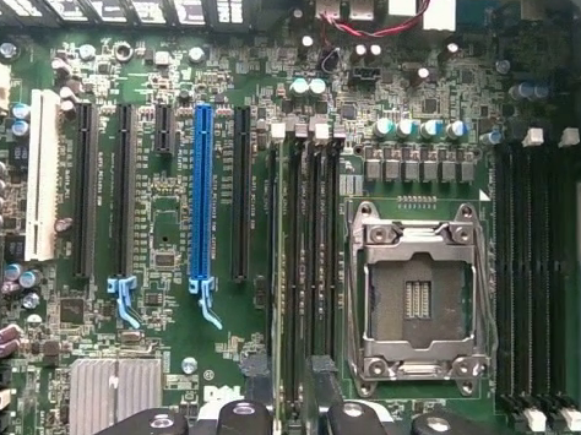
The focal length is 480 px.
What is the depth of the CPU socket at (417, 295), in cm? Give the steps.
True size ≈ 8.4 cm
Edge pixels: (417, 221), (417, 379)
Size in pixels = 379 - 221 = 158 px
Depth = focal length * true size / size in pixels = 480 * 8.4 / 158 = 25.5 cm
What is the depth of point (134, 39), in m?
0.262
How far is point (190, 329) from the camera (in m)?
0.254
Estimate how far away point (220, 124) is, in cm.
26.1
